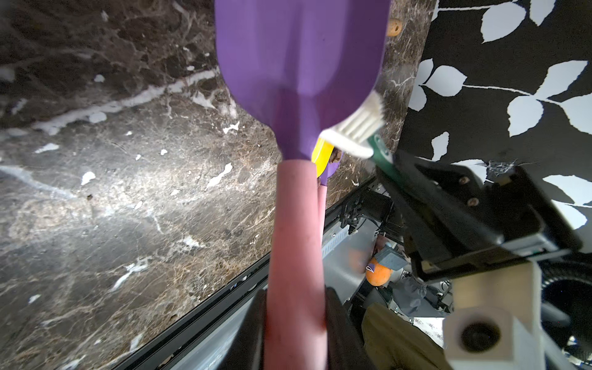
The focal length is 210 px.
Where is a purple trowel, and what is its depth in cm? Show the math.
Pixel: (301, 51)
Opposite edges: (224, 80), (376, 80)
Span in the image = 376 − 224 = 152 px
Real span ≈ 6.4 cm
Depth = focal length × real span / span in the image = 210 × 6.4 / 152 = 8.8 cm
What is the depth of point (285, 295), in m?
0.072
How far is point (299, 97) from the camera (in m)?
0.093
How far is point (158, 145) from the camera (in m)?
0.154
